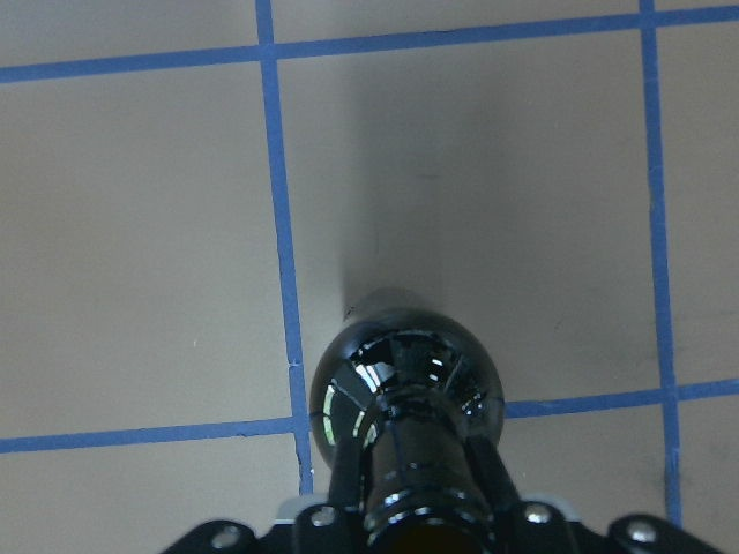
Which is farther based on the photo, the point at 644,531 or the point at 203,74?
the point at 203,74

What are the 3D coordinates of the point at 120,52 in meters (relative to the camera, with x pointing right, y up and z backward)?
(-0.159, 0.140, -0.334)

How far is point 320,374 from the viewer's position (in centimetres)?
19.0

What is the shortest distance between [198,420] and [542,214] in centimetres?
26.0

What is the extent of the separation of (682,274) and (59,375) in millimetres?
410

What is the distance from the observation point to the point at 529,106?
0.34 metres

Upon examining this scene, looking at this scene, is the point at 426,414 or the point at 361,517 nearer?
the point at 361,517

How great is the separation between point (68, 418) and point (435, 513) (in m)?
0.33

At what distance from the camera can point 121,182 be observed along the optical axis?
0.34 metres

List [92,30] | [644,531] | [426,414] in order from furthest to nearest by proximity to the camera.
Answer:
[92,30] → [426,414] → [644,531]

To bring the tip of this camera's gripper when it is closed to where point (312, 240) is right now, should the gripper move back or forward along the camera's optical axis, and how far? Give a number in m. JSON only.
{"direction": "forward", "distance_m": 0.182}

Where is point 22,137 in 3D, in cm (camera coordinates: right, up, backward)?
(-22.3, 8.8, -33.7)

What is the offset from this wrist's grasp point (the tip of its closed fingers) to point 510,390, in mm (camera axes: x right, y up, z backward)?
(77, -17, -190)

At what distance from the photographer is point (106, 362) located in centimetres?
34.6

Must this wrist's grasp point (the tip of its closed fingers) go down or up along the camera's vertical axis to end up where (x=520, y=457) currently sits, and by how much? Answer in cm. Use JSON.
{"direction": "down", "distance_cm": 6.1}

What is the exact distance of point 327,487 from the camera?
0.36 m

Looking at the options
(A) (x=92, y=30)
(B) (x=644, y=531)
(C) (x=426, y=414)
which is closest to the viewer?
(B) (x=644, y=531)

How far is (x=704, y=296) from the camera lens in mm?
347

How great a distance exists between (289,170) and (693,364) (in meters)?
0.29

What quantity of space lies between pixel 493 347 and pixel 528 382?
0.107ft

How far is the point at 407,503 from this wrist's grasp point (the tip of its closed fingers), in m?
0.05

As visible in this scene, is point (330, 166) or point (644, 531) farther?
point (330, 166)

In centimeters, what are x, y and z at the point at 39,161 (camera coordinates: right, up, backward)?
(-21.2, 7.3, -33.8)

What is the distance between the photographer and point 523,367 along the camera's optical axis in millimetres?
349

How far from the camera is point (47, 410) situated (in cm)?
34.8

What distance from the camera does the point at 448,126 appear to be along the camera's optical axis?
33.9 cm

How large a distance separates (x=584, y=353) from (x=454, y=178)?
0.14 m
